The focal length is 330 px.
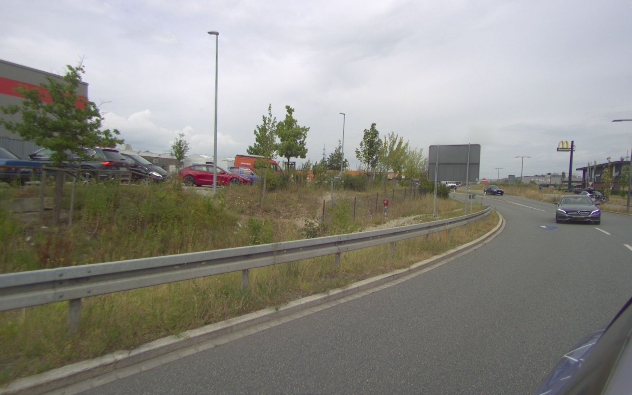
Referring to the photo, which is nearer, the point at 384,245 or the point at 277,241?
the point at 384,245

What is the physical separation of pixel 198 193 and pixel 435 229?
1069 cm

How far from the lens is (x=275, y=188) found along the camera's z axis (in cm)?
1953

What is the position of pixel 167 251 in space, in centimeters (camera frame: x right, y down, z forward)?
(-490, 190, 1111)

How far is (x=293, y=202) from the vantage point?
17366 mm

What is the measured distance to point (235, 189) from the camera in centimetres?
1853

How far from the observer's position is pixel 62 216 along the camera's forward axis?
10.3m

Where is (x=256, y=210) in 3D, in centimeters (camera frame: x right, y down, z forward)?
(-271, 81, 1607)

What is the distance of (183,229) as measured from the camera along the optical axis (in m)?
12.4

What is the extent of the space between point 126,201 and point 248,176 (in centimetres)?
775

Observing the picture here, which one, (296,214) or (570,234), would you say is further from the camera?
(296,214)

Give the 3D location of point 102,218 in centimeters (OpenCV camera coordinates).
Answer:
(-684, 76, 1066)

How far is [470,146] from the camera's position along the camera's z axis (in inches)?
699

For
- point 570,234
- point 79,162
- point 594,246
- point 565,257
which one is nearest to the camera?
point 565,257

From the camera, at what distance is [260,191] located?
16354 millimetres

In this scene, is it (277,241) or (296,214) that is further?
(296,214)

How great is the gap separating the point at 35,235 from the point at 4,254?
3.79 feet

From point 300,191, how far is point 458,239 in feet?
31.9

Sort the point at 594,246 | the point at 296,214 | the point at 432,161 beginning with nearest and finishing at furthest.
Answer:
the point at 594,246 < the point at 296,214 < the point at 432,161

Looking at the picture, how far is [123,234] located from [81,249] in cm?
144

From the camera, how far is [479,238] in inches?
415

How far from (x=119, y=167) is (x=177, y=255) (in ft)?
17.0

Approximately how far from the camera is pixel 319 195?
20188 millimetres
